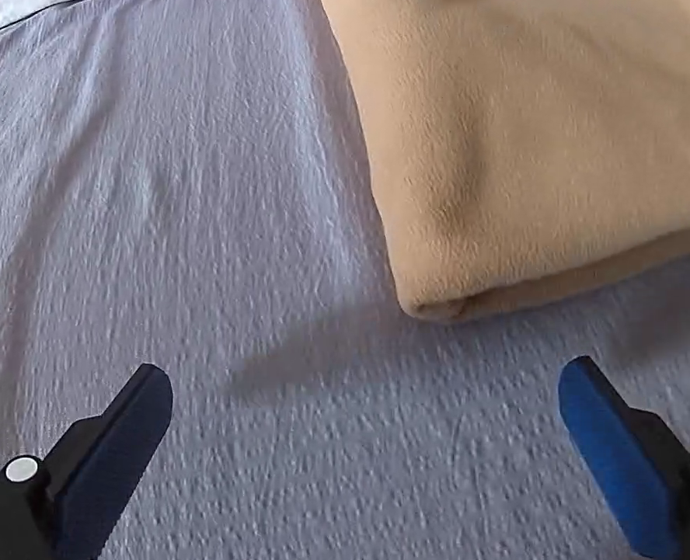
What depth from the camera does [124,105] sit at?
0.20m

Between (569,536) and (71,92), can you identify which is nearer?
(569,536)

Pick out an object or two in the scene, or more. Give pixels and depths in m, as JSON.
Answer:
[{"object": "lilac bed sheet", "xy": [182, 206], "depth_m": 0.165}, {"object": "tan fleece garment", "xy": [571, 98], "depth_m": 0.121}]

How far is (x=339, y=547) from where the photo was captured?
10.8 cm

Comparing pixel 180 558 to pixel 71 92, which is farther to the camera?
pixel 71 92

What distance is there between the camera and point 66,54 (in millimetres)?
224

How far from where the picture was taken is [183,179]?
17.1 cm

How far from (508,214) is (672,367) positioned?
3.07 inches

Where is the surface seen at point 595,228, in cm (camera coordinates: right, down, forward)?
(6.5, -1.2, 11.3)

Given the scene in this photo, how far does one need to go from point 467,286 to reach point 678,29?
0.496 feet

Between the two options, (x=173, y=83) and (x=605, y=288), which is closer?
(x=605, y=288)

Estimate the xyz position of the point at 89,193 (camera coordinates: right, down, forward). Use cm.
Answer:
(-10.2, -3.2, 17.0)

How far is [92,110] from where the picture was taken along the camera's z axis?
195 mm

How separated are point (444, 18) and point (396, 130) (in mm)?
43

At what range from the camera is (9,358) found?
0.433ft

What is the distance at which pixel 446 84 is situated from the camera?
0.403 ft

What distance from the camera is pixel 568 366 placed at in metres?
0.11

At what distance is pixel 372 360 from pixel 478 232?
1.84 inches
